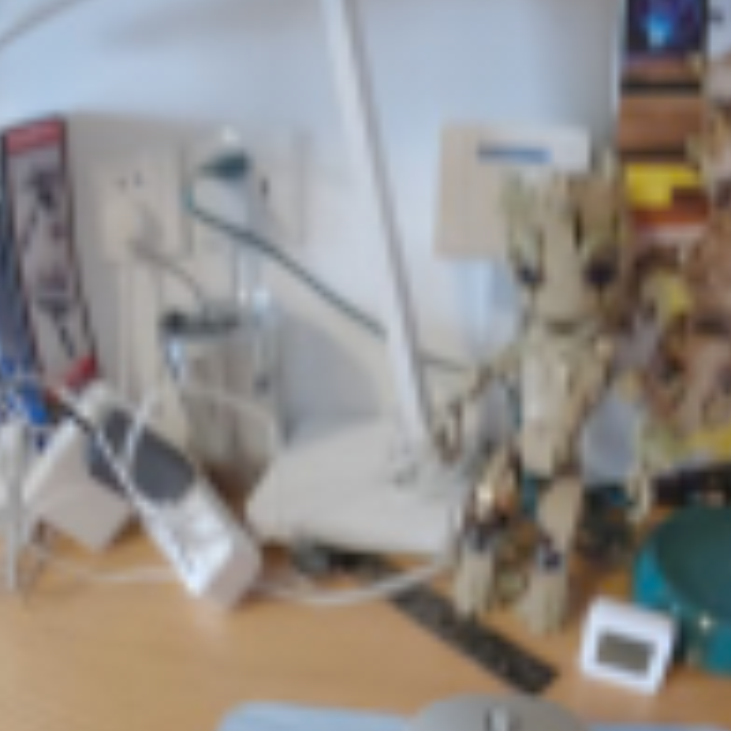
est. distance the white cube at (630,637) to point (600,391) (inches) ... 5.2
the teal bowl at (704,585) ↔ point (570,249) distance (inches) ... 7.8
point (108,600) z distance from camera (inches) ... 15.0
camera-to-point (600,391) distance (inches) ... 13.3
camera-to-white cube at (630,637) distance (inches) ... 10.8
point (593,294) depth (inches) ... 12.5
farther from camera (the teal bowl at (704,585) vs point (85,279)) ... point (85,279)
